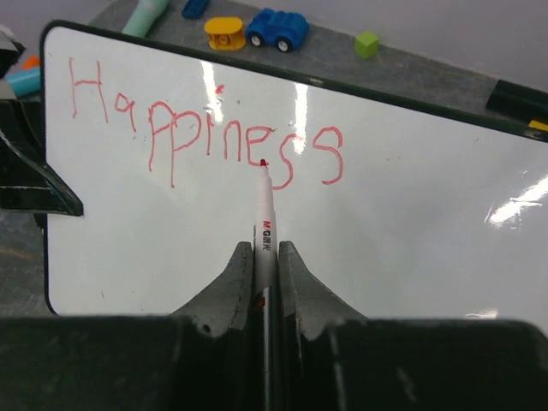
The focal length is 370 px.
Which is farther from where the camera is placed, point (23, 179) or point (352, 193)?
point (23, 179)

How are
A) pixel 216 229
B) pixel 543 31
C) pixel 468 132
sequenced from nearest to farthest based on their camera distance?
pixel 468 132, pixel 216 229, pixel 543 31

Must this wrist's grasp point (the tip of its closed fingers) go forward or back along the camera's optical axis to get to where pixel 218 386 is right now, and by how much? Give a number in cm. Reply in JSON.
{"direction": "back", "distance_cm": 10.5}

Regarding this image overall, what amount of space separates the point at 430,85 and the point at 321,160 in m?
0.36

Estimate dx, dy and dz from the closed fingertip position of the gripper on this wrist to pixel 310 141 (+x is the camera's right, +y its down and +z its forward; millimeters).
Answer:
(25, -58, 88)

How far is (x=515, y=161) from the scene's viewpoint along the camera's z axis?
19.7 cm

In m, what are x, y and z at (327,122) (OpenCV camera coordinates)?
(0.033, -0.052, 0.230)

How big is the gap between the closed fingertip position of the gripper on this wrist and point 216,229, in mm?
139

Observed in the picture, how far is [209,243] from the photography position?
0.29m

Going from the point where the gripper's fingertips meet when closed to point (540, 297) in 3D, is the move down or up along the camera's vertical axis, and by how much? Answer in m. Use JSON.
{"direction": "down", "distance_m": 0.034}

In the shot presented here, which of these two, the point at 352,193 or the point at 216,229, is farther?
the point at 216,229

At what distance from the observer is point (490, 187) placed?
20.4 centimetres

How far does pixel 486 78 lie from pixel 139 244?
0.49 m

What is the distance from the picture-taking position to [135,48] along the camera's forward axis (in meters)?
0.27

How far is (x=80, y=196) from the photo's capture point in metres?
0.33

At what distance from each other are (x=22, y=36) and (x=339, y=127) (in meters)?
0.71

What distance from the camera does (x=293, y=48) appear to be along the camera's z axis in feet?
1.88

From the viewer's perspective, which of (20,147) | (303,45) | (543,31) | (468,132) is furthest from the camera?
(303,45)

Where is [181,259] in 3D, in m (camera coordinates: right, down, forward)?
(-0.076, 0.045, 0.304)

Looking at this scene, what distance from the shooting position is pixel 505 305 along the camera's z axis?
215mm

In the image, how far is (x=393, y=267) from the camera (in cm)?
23.6

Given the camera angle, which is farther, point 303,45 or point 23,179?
point 303,45

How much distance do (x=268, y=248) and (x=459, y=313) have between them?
6.21 inches

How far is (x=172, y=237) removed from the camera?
0.30 meters

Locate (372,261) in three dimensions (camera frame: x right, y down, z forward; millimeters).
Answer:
(64, 36, 240)

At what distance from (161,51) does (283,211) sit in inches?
5.63

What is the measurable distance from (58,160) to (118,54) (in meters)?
0.12
